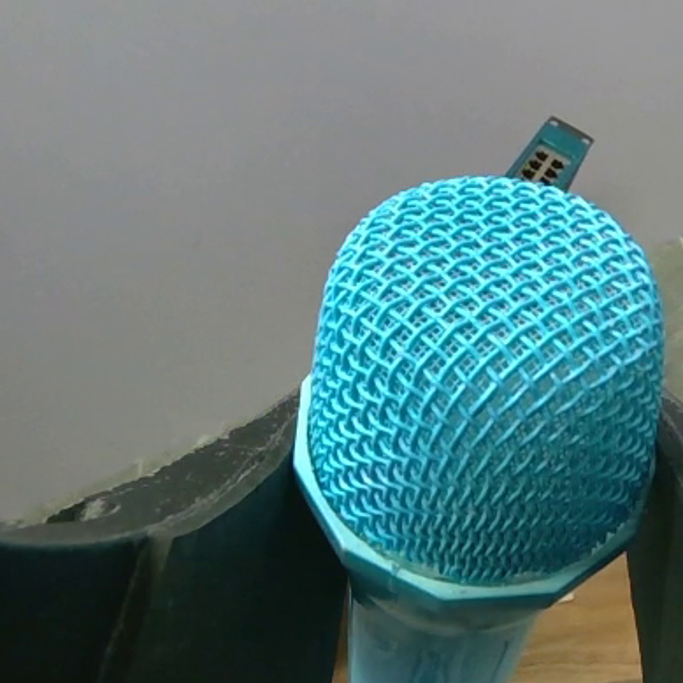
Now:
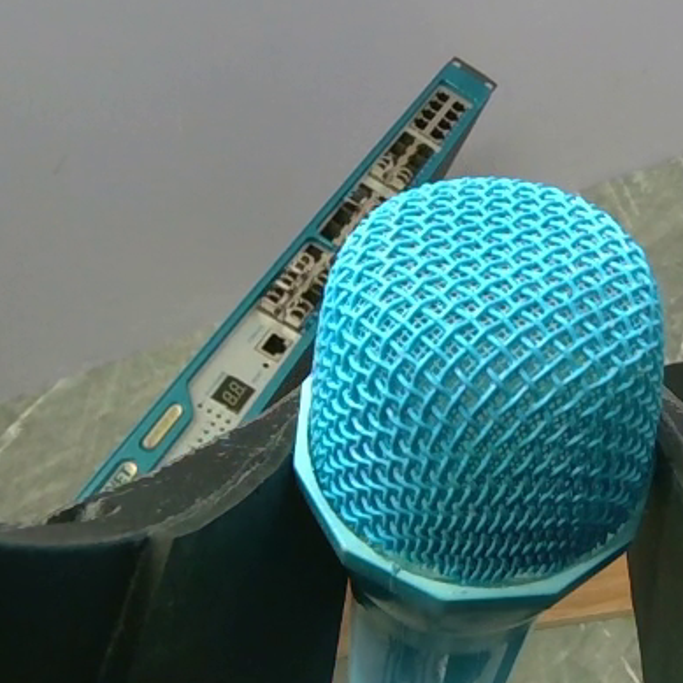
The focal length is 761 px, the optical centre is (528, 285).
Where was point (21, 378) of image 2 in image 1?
[170, 435]
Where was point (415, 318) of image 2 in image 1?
moved
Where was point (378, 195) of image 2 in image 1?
hidden
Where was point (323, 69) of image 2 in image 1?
[430, 136]
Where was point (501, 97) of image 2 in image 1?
[599, 154]
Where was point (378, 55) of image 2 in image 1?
[480, 119]
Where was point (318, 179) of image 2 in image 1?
hidden
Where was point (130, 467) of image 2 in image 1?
hidden
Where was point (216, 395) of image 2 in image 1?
hidden
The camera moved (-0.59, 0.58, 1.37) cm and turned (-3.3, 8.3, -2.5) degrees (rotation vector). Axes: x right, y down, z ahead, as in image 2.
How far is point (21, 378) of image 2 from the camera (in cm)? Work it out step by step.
In image 1: (170, 435)
Lens distortion: small
Corrected for the turn = (170, 435) rotated by (3.3, -8.3, 2.5) degrees = (23, 381)
Disparity in y = 381 − 378 = 3 px, too small to triangulate
Depth ≈ 72.6 cm
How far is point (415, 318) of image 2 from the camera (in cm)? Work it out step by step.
In image 1: it moved, so can't triangulate
Depth ≈ 8.2 cm
